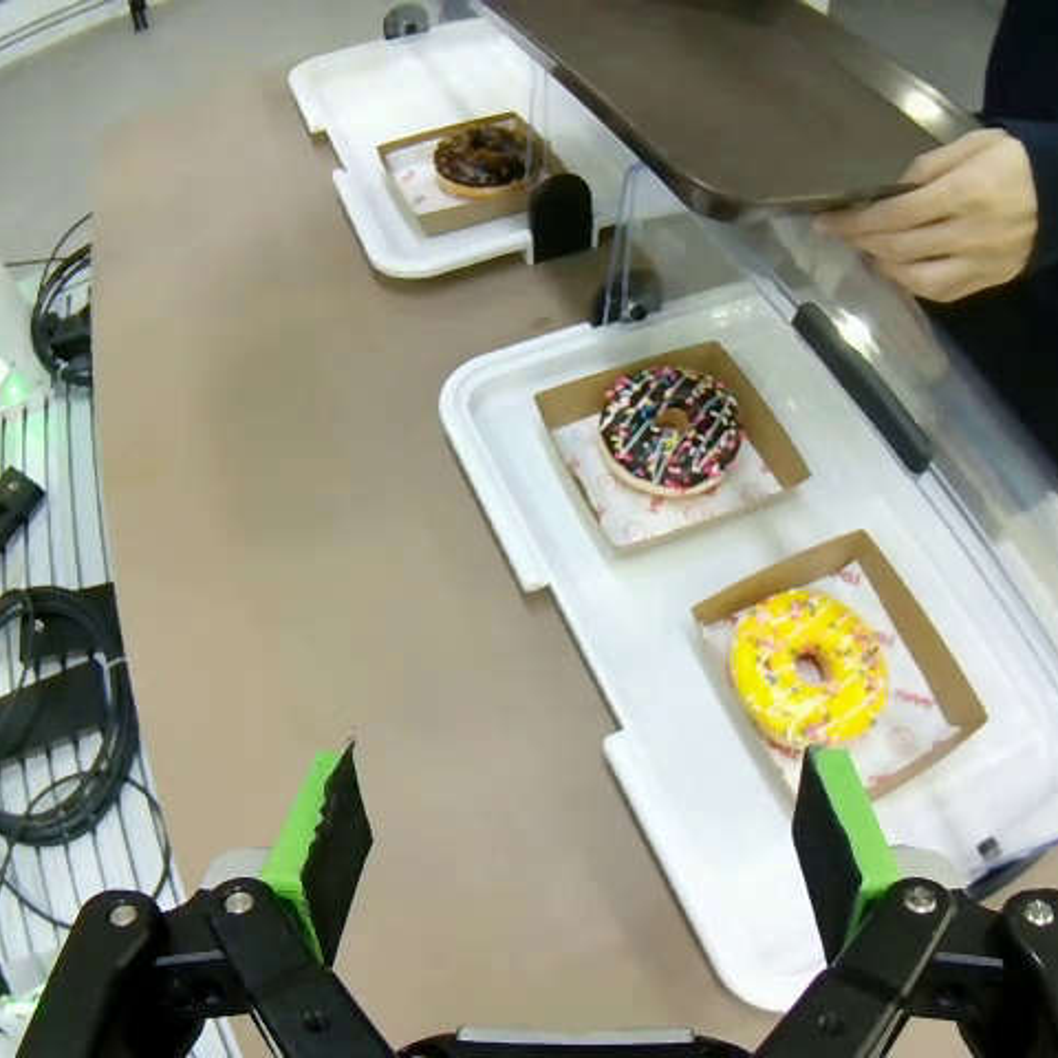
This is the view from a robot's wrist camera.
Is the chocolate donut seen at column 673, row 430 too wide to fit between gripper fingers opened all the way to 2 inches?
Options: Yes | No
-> Yes
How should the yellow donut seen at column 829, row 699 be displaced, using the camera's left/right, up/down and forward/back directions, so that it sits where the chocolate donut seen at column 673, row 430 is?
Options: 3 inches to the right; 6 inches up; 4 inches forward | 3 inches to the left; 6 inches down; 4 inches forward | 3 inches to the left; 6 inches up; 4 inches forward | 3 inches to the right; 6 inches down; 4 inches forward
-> 3 inches to the left; 6 inches up; 4 inches forward
